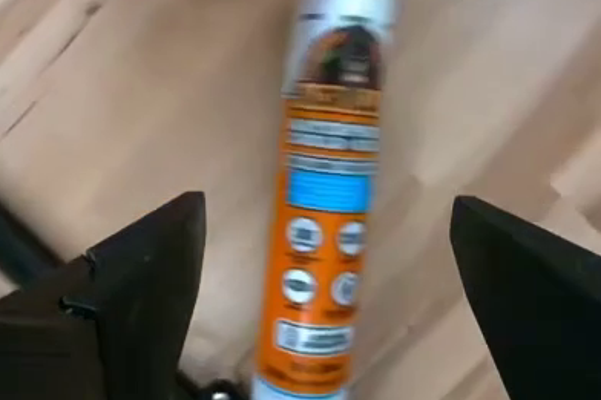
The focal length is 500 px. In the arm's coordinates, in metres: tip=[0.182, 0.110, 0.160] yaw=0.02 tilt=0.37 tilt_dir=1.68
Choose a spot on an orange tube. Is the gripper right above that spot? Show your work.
Orange tube: pixel (325, 178)
Going straight down, the gripper lands at: (327, 182)
Gap right in the picture ≈ -0.001 m
Gap up in the picture ≈ 0.002 m
Picture right, in the arm's axes = (cos(yaw), sin(yaw)) = (cos(0.02), sin(0.02)) = (1.000, 0.020)
Picture up, in the arm's axes = (-sin(yaw), cos(yaw)) = (-0.020, 1.000)
Move = gap right * picture right + gap up * picture up = -0.001 * (1.000, 0.020) + 0.002 * (-0.020, 1.000) = (-0.001, 0.002) m
Target = tip + move = (0.182, 0.110) + (-0.001, 0.002) = (0.181, 0.112) m
Distance to move = sqrt((-0.001)^2 + 0.002^2) = 0.002 m
Lined up (within 0.02 m)? 0.002 < 0.02, so yes
